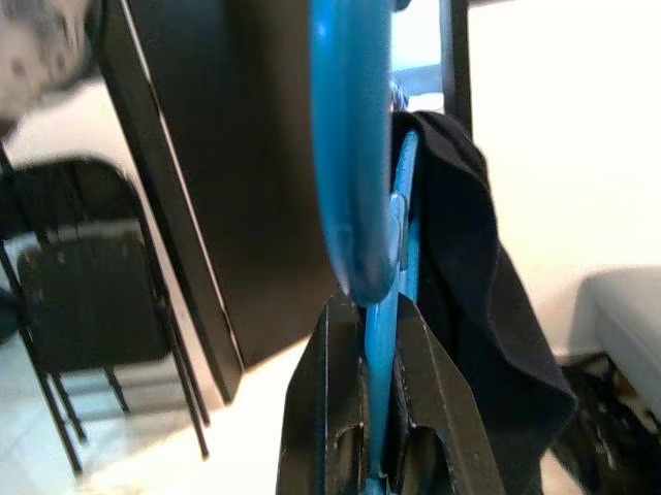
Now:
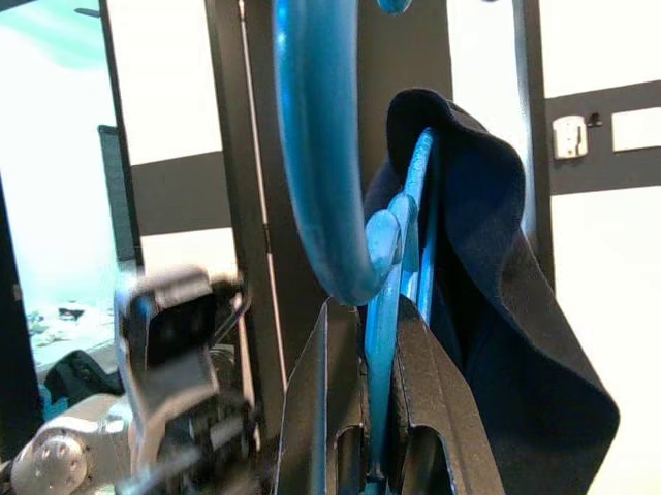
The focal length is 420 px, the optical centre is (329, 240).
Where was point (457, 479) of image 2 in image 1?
on the gripper
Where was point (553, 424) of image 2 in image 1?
moved
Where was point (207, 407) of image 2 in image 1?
moved
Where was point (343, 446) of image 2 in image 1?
on the gripper
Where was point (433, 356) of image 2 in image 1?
on the gripper
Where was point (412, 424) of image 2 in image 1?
on the gripper
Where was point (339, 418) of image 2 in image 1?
on the gripper
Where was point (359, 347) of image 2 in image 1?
on the gripper
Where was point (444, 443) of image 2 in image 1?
on the gripper
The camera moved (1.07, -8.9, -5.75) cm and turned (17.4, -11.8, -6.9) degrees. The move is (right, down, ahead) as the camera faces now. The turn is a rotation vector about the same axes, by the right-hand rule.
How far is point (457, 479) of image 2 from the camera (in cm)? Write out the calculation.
In image 1: it moves with the camera, so can't triangulate
Depth ~ 5.9 cm
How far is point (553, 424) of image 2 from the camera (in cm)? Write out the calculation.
In image 1: it moved, so can't triangulate
Depth ~ 12.7 cm
